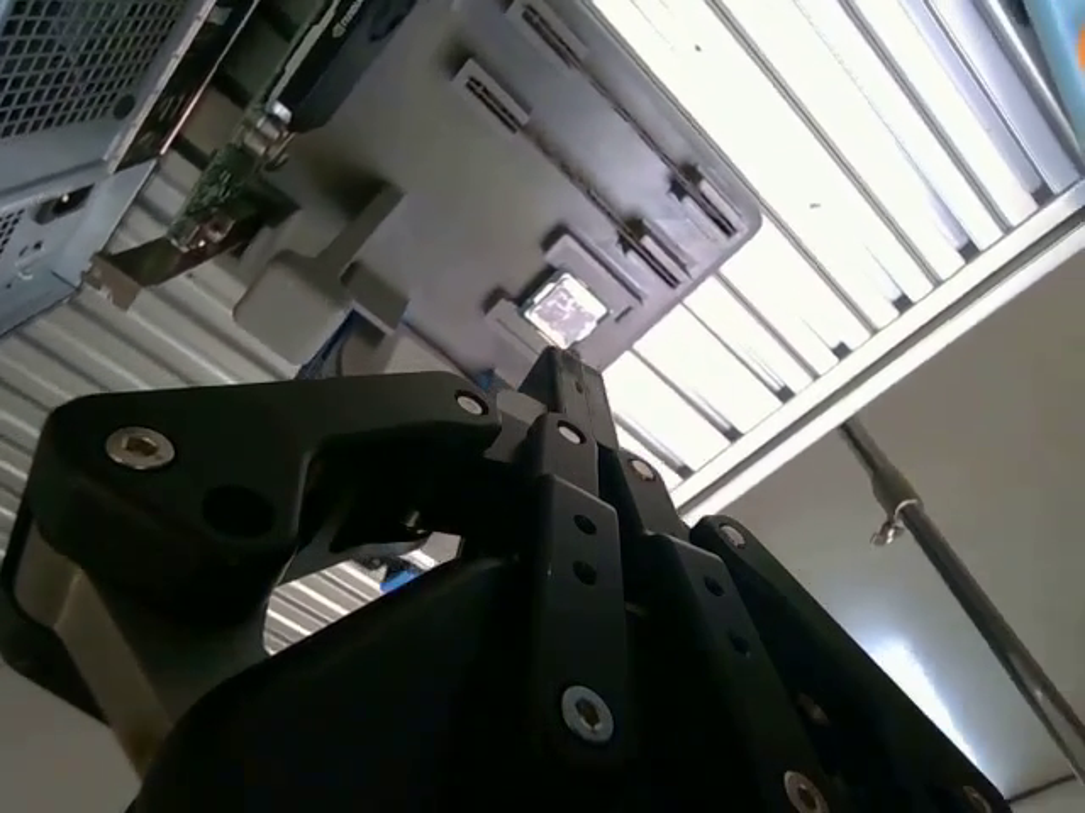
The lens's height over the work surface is 34 centimetres.
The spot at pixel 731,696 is 30 centimetres above the work surface.
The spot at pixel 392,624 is 30 centimetres above the work surface.
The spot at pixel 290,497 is 29 centimetres above the work surface.
